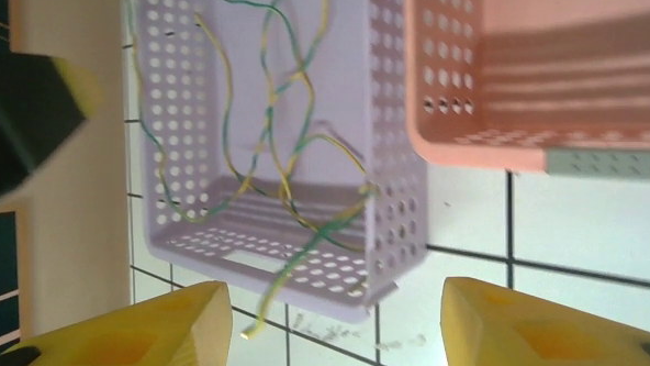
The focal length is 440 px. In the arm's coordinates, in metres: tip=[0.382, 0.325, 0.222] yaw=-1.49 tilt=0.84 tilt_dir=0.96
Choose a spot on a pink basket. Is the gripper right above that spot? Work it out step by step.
Pink basket: at (447, 6)
Where the gripper would land: (567, 206)
Offset right in the image ~ -0.043 m
Offset up in the image ~ 0.113 m
Image right, in the arm's axes = (cos(yaw), sin(yaw)) = (cos(-1.49), sin(-1.49)) = (0.081, -0.997)
Image up, in the arm's axes = (-sin(yaw), cos(yaw)) = (0.997, 0.081)
Move = offset right * image right + offset up * image up = -0.043 * (0.081, -0.997) + 0.113 * (0.997, 0.081) = (0.109, 0.052) m
New position = tip + move = (0.382, 0.325) + (0.109, 0.052) = (0.491, 0.377) m
Length of the move = sqrt(0.109**2 + 0.052**2) = 0.121 m
Lined up (within 0.02 m)? 0.121 >= 0.02, so no
